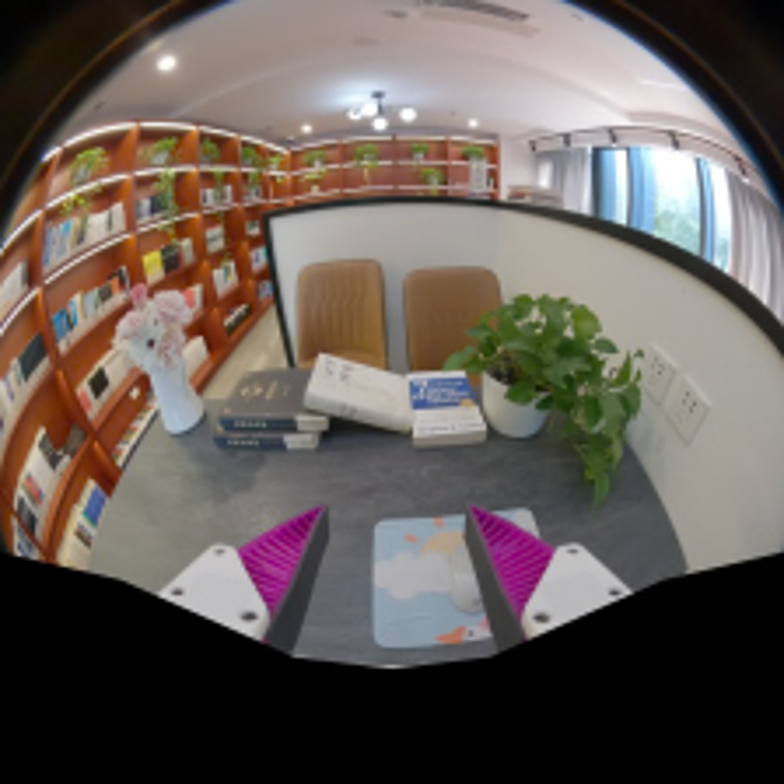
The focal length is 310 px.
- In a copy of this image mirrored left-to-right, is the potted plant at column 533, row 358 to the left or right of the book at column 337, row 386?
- Left
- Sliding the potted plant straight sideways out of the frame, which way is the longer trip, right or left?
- Left
